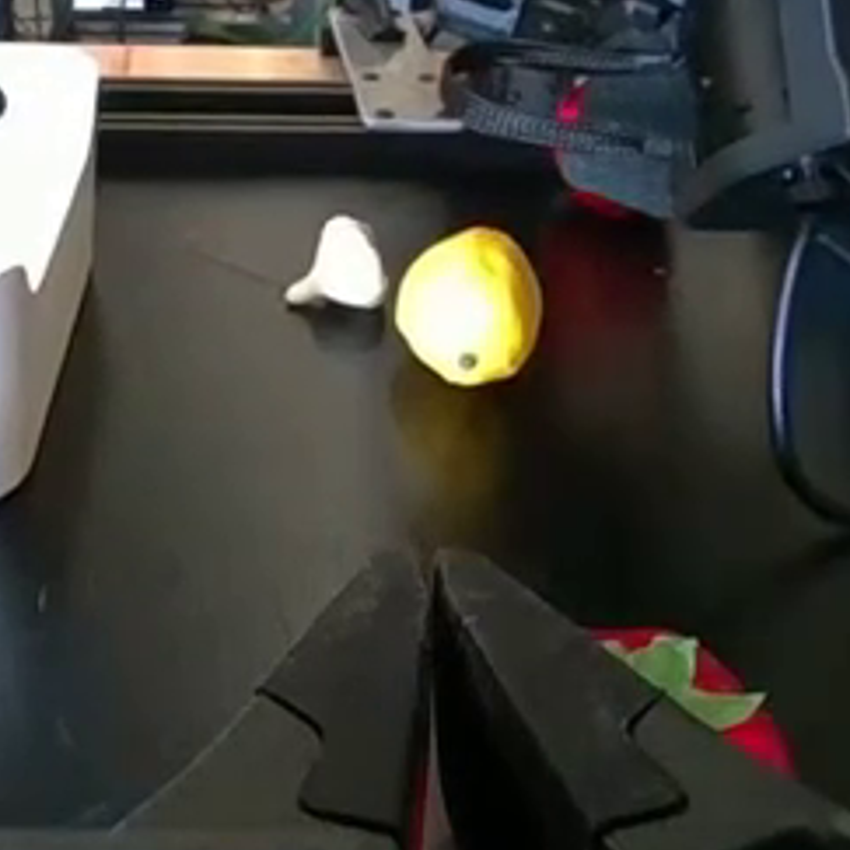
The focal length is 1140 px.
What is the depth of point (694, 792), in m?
0.062
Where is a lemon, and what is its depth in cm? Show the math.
Pixel: (470, 299)
Edge pixels: (437, 243), (503, 375)
Apparent size = sqrt((503 - 437)^2 + (375 - 243)^2) = 148 px
Actual size: about 5.2 cm
Distance from the camera = focal length * actual size / apparent size = 1140 * 5.2 / 148 = 40.1 cm
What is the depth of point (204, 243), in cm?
49.3
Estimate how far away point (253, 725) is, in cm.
7.0
